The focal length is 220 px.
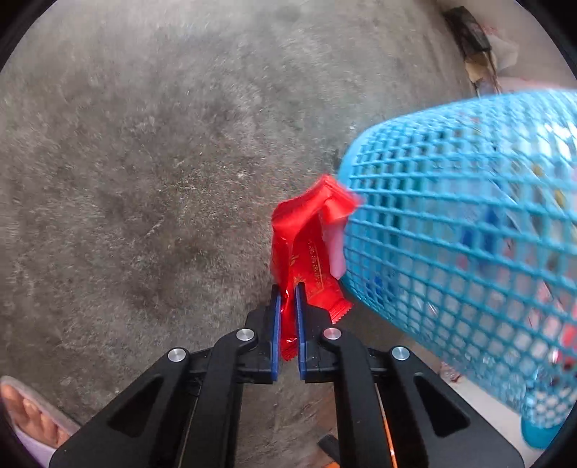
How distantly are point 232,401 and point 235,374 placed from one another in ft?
0.03

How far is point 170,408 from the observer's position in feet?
0.14

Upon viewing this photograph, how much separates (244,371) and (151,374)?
1.20 inches

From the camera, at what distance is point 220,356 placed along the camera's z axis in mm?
60

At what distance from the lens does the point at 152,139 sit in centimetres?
9.6

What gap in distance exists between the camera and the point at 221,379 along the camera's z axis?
5.1 cm

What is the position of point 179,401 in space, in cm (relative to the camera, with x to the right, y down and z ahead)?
(-3.2, 4.9, 4.7)

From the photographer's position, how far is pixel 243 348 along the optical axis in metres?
0.07

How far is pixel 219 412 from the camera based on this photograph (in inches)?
1.58

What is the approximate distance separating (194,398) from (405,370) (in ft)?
0.23

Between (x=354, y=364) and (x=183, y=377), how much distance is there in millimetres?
52

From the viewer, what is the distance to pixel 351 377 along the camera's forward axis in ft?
0.17

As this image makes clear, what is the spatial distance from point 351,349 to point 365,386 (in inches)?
0.59

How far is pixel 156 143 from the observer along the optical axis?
0.10 m

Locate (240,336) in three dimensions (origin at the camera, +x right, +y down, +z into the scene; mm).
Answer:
(-16, 34, 71)

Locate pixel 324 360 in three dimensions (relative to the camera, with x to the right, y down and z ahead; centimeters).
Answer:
(1.2, 3.9, 6.3)

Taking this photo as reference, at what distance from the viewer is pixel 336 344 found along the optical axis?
0.213ft

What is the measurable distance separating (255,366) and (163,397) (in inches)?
1.22
